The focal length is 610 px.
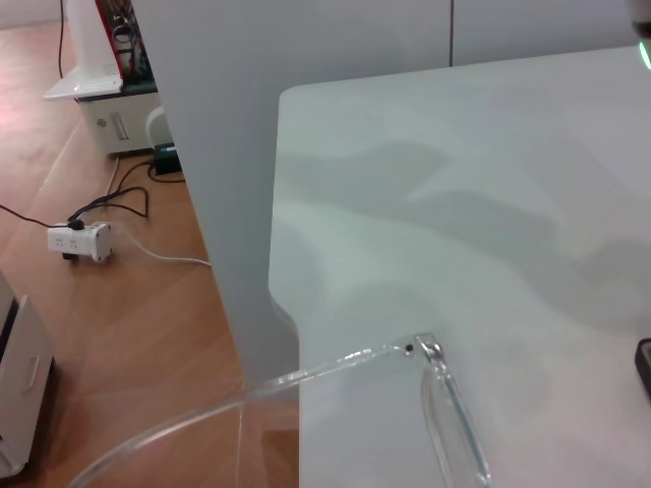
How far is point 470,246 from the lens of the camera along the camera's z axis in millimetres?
500

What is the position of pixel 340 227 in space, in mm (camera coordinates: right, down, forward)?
(7, -16, 540)

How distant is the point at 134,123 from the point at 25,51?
1387 millimetres

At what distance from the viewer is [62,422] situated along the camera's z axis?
1337 mm

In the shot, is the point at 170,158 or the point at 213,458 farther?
the point at 170,158

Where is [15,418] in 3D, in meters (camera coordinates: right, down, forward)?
(-0.610, 0.334, 1.198)

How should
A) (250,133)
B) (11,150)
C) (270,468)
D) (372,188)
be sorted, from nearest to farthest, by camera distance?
(372,188) < (250,133) < (270,468) < (11,150)

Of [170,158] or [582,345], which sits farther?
[170,158]

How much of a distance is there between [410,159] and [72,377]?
1.13 metres

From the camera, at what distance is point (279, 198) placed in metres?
0.58

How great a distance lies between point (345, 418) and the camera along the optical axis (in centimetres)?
38.9

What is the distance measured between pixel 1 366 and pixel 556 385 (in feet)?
3.71

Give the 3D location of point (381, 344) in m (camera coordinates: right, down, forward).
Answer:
(0.035, 0.069, 0.432)

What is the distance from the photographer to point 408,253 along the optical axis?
1.651 ft

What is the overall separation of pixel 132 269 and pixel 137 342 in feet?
0.94

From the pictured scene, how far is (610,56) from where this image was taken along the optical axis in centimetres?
76.1

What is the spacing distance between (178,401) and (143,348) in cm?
19.6

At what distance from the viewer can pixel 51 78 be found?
2.81 metres

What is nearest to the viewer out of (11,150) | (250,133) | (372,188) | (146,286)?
(372,188)

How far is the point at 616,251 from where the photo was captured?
47.3 centimetres

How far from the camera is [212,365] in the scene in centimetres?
142.3

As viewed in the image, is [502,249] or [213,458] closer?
[502,249]

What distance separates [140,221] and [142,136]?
422mm
